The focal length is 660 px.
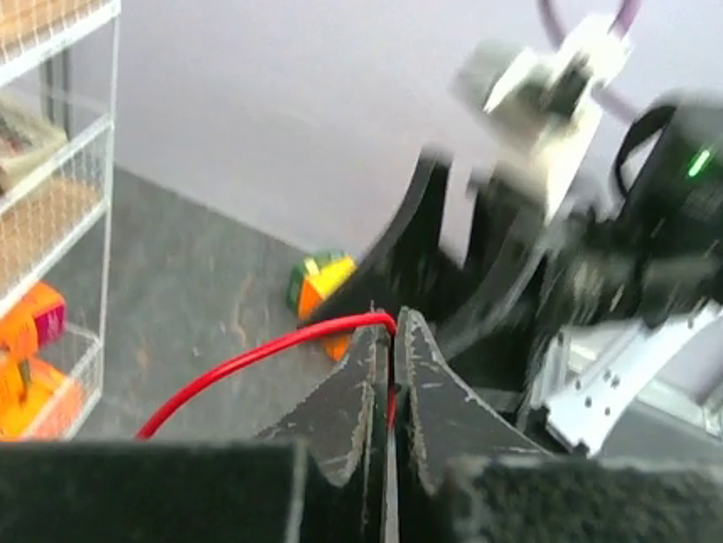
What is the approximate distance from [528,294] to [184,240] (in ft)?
2.215

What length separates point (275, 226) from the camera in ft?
3.081

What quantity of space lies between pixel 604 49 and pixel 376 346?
0.200 meters

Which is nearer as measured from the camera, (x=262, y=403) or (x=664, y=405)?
(x=262, y=403)

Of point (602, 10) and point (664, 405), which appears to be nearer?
point (602, 10)

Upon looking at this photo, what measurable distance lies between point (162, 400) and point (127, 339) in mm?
90

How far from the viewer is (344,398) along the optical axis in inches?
3.74

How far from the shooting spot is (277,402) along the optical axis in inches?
28.54

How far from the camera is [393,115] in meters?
0.813

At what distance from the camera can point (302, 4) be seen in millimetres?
775

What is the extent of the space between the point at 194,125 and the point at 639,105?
580mm

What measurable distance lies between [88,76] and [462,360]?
2.767 feet

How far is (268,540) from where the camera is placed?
32 millimetres

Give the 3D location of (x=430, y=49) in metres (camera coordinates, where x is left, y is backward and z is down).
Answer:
(-0.080, -0.753, -0.257)

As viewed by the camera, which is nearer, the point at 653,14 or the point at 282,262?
the point at 653,14

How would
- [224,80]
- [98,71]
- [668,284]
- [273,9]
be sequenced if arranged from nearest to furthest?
[668,284] < [273,9] < [224,80] < [98,71]

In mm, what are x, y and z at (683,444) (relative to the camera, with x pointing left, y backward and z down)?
(-411, -827, 221)

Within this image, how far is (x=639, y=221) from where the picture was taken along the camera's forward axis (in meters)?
0.312

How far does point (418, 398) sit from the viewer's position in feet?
0.309

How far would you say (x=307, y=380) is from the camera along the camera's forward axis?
2.479 feet

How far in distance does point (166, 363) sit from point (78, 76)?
0.475 meters

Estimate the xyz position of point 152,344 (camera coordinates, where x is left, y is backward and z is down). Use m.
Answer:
(0.228, -0.740, 0.080)

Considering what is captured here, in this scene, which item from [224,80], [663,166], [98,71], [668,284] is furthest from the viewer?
[98,71]
